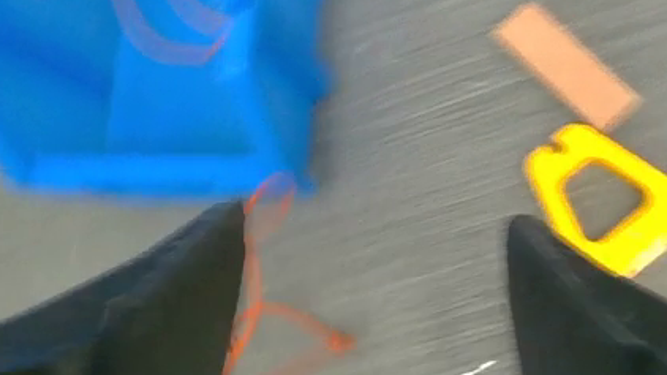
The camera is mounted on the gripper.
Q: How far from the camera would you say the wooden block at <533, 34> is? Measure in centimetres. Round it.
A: 35 cm.
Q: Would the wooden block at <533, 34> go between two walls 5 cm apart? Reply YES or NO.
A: YES.
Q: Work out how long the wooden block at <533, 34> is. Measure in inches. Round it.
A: 3 in.
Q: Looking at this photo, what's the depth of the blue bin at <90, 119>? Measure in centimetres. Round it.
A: 38 cm.
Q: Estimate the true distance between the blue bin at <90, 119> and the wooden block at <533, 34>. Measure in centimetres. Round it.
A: 24 cm.
